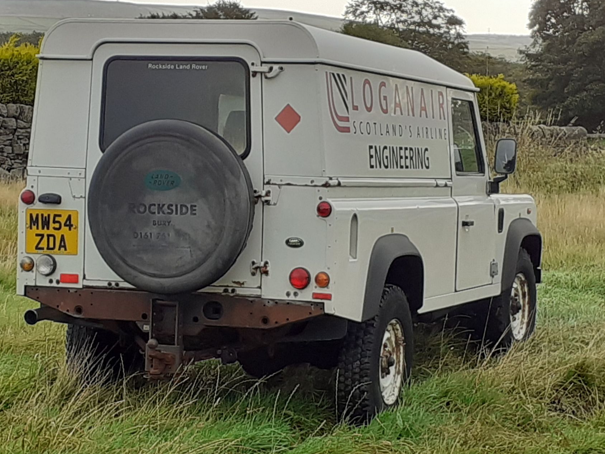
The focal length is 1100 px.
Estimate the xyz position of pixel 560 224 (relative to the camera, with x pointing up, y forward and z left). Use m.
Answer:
(0.04, 15.58, -3.63)

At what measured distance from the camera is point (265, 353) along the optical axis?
6609 millimetres

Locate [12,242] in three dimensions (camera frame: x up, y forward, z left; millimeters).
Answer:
(-179, 12613, 3326)

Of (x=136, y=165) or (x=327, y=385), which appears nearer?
(x=136, y=165)

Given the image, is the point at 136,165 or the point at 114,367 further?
the point at 114,367

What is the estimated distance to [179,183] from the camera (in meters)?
5.76

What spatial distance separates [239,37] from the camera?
5.93 meters

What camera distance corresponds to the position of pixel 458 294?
7.55 meters

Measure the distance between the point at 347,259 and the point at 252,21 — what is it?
1376mm

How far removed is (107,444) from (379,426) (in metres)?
1.55

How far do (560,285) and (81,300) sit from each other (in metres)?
7.20

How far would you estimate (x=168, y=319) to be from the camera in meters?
6.00

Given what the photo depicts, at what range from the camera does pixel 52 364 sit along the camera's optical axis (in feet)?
23.3

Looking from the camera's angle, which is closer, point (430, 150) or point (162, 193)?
point (162, 193)

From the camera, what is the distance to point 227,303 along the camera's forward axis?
19.3 feet

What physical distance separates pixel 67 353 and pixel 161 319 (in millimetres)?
1090

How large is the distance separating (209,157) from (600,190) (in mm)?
14728

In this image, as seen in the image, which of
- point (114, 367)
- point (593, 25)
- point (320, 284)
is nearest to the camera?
point (320, 284)

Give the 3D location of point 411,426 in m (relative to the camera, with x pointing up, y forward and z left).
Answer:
(-1.09, 6.04, -0.59)

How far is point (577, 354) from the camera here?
774 centimetres

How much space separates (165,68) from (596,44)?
175 ft

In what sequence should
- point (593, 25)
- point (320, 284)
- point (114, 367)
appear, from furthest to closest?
point (593, 25)
point (114, 367)
point (320, 284)

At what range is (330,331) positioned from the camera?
5.99 meters
